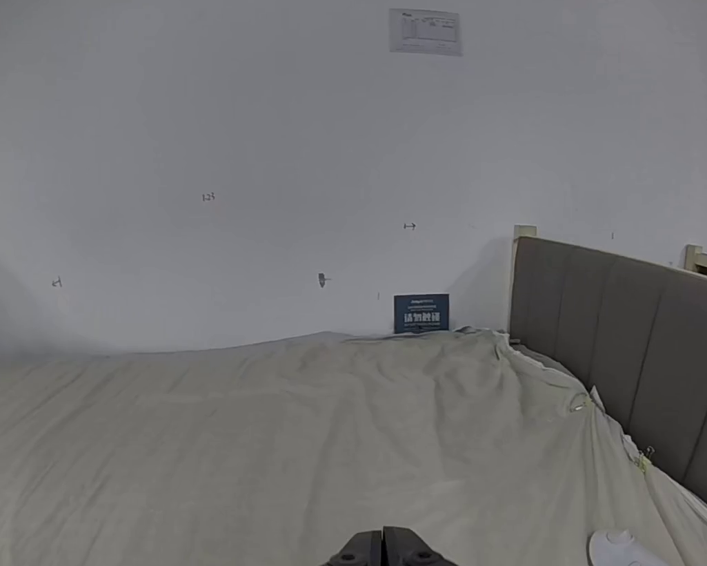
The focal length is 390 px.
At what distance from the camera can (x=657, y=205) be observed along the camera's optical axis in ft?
3.901

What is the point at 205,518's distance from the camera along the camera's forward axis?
440 millimetres

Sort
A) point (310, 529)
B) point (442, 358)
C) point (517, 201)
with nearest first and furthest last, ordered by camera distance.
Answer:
1. point (310, 529)
2. point (442, 358)
3. point (517, 201)

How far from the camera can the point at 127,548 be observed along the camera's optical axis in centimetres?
37.5

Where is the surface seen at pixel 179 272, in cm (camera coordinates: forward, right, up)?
(120.2, -55.9, 4.9)

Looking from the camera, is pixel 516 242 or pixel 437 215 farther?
pixel 437 215

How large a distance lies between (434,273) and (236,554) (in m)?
1.000

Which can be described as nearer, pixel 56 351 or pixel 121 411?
pixel 121 411

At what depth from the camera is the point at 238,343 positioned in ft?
4.078

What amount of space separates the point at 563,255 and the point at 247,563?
85.9cm

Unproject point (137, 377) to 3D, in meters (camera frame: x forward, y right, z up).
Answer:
(0.938, -0.586, -0.228)

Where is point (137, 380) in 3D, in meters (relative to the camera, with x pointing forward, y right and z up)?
(0.918, -0.574, -0.231)

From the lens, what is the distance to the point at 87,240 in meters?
1.171

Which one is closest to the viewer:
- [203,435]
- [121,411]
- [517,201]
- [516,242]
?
[203,435]

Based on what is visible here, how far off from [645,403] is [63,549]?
2.952 ft

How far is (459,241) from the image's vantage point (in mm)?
1211

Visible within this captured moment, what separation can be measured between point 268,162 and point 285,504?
3.189ft

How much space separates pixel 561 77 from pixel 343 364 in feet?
3.855

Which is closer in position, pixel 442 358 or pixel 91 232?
pixel 442 358

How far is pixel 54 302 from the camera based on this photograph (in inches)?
47.28

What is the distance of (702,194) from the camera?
1177 millimetres

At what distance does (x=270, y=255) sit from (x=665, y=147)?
1.500m

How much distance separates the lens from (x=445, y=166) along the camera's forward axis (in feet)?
3.844
